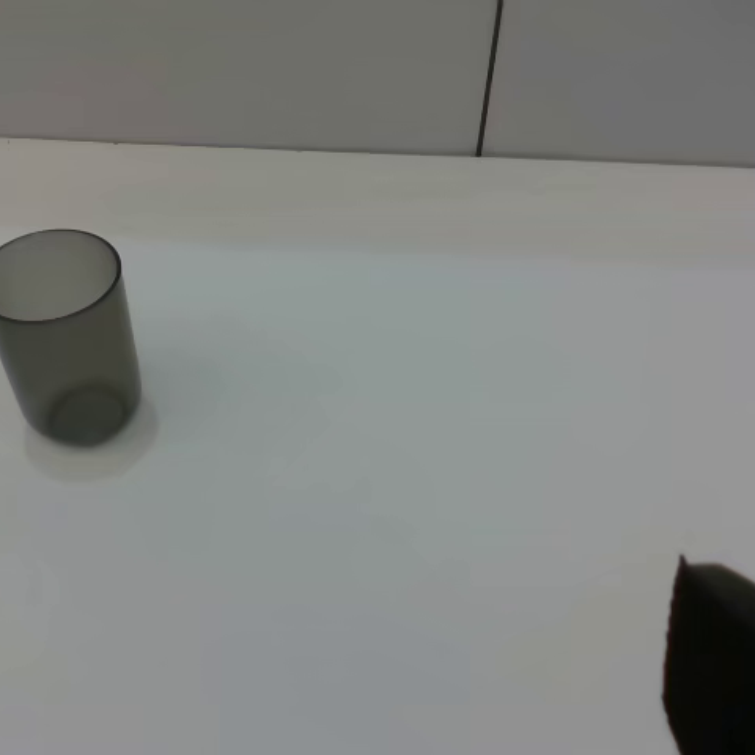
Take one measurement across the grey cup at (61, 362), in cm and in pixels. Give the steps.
True size ≈ 10.8 cm
Edges: (39, 231), (76, 445)
Size in pixels = √((76 - 39)² + (445 - 231)²) = 217 px
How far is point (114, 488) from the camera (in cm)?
46.9
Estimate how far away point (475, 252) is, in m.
0.584
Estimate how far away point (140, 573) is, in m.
0.434
